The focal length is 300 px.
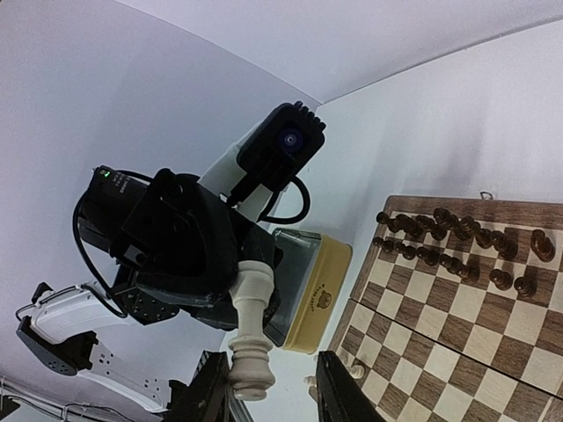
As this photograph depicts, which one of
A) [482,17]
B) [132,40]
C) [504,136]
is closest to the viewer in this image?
[504,136]

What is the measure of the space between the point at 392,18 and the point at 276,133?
394mm

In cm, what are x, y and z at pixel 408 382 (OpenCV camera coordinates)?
(12.8, 16.5, 24.0)

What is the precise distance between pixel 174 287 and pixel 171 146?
61.8cm

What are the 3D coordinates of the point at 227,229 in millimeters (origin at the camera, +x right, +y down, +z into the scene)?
(-21, 8, 132)

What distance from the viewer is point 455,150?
32.8 cm

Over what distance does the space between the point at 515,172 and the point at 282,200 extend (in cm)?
56.5

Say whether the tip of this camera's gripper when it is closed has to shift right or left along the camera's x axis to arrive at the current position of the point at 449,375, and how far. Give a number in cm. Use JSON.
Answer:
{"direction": "right", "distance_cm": 15.3}

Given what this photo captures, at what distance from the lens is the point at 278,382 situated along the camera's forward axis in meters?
0.461

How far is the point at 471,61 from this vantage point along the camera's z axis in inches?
13.29

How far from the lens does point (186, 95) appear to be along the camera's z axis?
0.679 m

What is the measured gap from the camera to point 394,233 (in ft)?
1.133

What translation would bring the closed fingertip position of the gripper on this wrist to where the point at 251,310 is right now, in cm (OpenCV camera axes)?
(-0.7, -1.8, 0.5)

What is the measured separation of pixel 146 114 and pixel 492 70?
27.00 inches

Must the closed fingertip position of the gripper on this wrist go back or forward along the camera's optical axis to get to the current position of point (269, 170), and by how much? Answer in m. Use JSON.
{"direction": "forward", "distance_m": 0.094}

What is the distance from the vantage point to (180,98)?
67.5cm

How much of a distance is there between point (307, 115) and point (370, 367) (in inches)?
10.58

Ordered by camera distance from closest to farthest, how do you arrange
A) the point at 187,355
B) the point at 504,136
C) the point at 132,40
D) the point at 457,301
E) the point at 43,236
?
the point at 457,301 < the point at 504,136 < the point at 43,236 < the point at 132,40 < the point at 187,355

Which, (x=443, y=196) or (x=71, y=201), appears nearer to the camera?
(x=443, y=196)

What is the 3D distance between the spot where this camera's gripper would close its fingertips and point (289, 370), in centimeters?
41.4

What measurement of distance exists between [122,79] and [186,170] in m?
0.279

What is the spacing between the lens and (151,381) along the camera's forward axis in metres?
0.462

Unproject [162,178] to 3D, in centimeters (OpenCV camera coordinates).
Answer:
(-6.6, -2.0, 16.9)

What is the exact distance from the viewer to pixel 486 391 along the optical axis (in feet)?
0.559

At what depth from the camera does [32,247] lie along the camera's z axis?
0.553 m

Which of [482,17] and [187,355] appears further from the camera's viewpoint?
[187,355]
